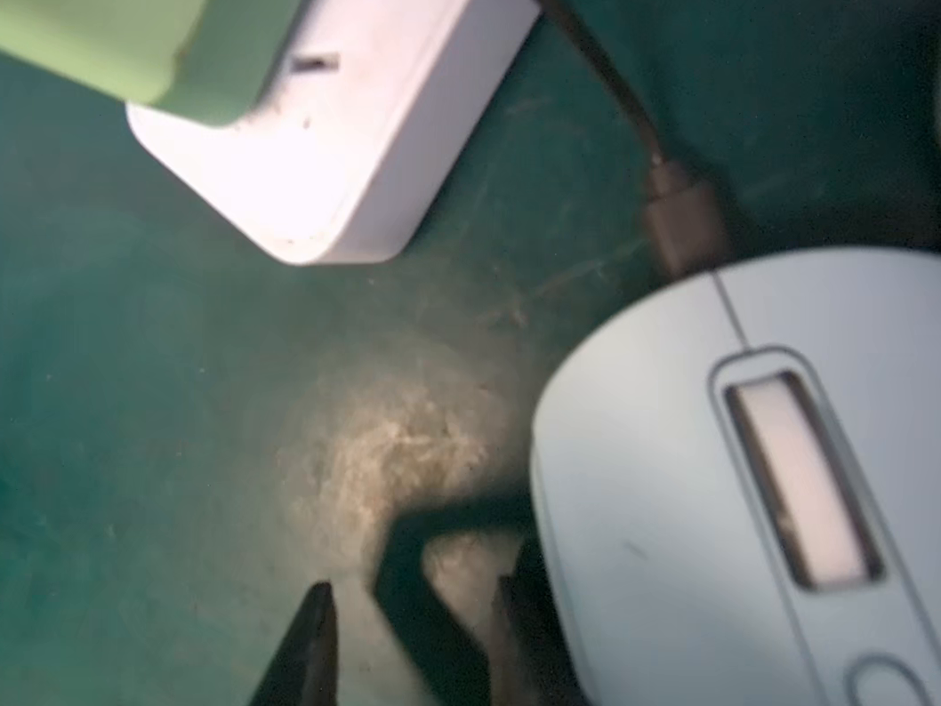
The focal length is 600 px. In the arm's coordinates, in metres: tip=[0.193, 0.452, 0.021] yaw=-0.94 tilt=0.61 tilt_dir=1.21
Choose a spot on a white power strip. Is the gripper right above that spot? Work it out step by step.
White power strip: at (407, 60)
Where the gripper would land: (419, 614)
Offset right in the picture ≈ 0.006 m, ignoring height (the point only appears left of the landing spot because of the viewpoint)
Offset up in the picture ≈ 0.078 m
Picture right, in the arm's axes = (cos(yaw), sin(yaw)) = (cos(-0.94), sin(-0.94)) = (0.590, -0.808)
Picture up, in the arm's axes = (-sin(yaw), cos(yaw)) = (0.808, 0.590)
Move = offset right × picture right + offset up × picture up = 0.006 × (0.590, -0.808) + 0.078 × (0.808, 0.590) = (0.067, 0.041) m
Goal = tip + move = (0.193, 0.452) + (0.067, 0.041) = (0.260, 0.493) m
Distance to move = √(0.067² + 0.041²) = 0.079 m
Lined up (within 0.02 m)? 0.079 ≥ 0.02, so no
